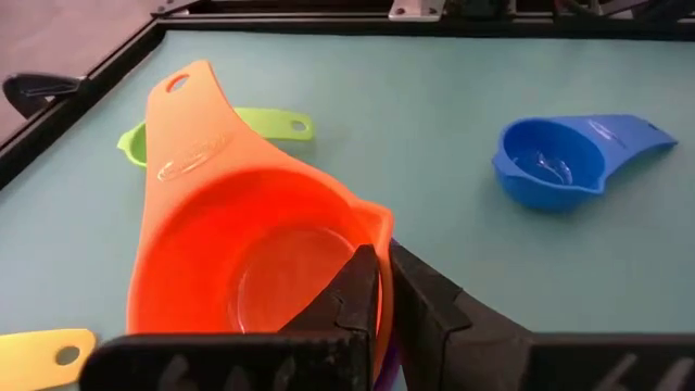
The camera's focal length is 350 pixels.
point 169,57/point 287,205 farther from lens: point 169,57
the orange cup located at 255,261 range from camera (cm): 13.0
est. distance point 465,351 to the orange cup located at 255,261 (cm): 9.6
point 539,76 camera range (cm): 28.7
